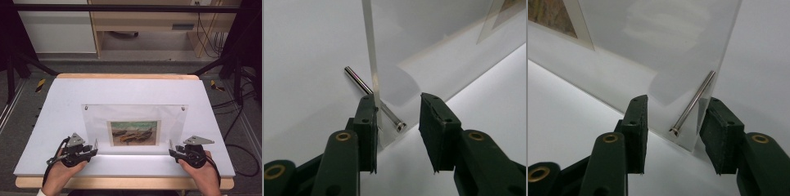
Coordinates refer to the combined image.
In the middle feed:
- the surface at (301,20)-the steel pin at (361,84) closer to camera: The steel pin at (361,84).
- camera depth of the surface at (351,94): 136 millimetres.
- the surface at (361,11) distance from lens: 183 millimetres.
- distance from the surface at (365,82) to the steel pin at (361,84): 7 millimetres.
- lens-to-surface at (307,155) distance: 109 millimetres.
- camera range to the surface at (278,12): 161 millimetres.
